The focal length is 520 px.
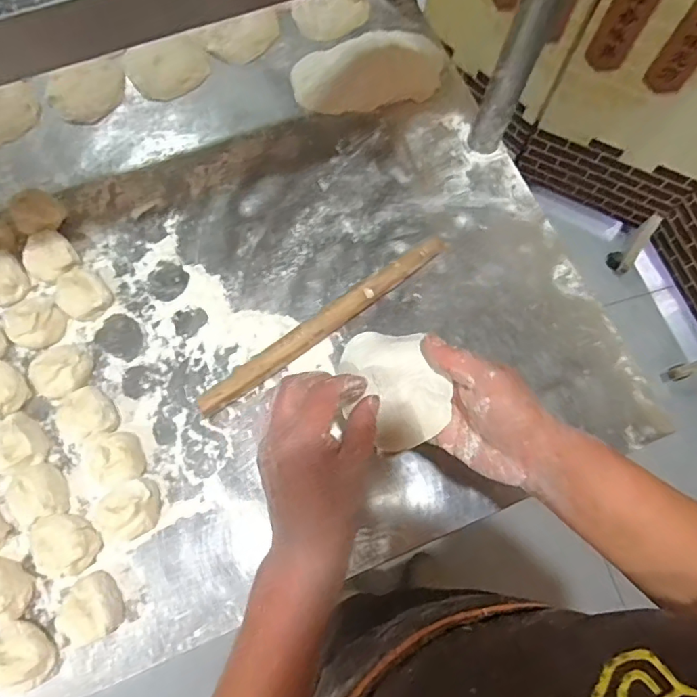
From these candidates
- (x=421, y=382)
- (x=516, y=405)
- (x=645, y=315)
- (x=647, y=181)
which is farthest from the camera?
(x=645, y=315)

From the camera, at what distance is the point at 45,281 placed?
54.3 centimetres

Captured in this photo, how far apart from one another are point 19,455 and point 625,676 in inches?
19.16

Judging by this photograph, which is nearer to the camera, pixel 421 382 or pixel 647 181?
pixel 421 382

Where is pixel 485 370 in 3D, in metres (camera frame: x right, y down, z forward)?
(0.095, 0.015, 0.359)

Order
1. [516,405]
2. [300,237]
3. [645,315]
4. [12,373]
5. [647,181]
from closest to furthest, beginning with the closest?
[516,405] → [12,373] → [300,237] → [647,181] → [645,315]

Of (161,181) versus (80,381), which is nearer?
(80,381)

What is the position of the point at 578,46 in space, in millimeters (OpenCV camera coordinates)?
(453, -596, 1028)

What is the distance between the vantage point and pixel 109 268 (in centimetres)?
56.2

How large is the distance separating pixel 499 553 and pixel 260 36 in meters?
1.182

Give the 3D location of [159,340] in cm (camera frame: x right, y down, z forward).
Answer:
(-19.8, -0.9, 54.4)

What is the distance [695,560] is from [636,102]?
3.453 feet

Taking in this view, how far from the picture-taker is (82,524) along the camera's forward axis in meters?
0.470

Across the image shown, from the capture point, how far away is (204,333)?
1.798ft

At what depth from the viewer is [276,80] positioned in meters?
0.635

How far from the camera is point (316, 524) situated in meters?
0.314

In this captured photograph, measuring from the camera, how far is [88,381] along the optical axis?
52.4 centimetres

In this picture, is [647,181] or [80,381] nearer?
[80,381]

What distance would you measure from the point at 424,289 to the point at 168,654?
43.0 centimetres

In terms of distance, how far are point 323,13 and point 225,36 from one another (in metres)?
0.127

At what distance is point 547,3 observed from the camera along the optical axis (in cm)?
45.0

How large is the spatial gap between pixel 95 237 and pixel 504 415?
1.554ft

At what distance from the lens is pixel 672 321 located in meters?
1.442
